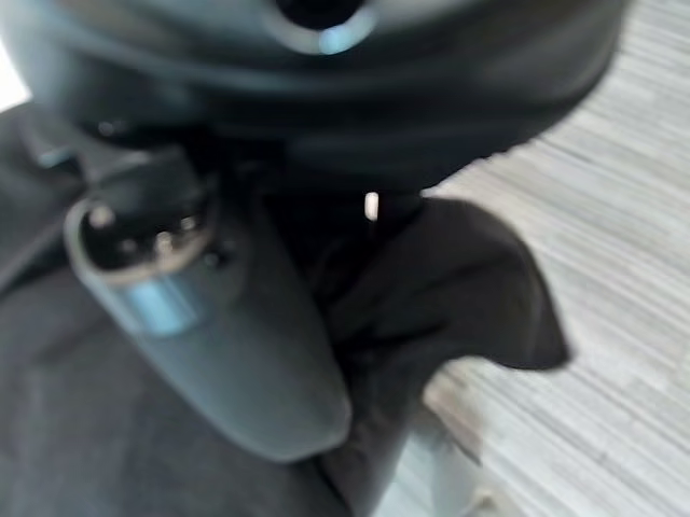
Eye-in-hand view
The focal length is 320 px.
Would the spot at (652, 459) be farther from the viewpoint than the spot at (458, 282)?
[1] No [2] Yes
[2]
Which is more close to camera, the spot at (375, 406) or the spot at (433, 143)?
[1] the spot at (433, 143) [2] the spot at (375, 406)
[1]
Estimate the camera's range to the spot at (374, 443).
[1] 7.2 centimetres [2] 13.2 centimetres [3] 3.9 centimetres
[2]
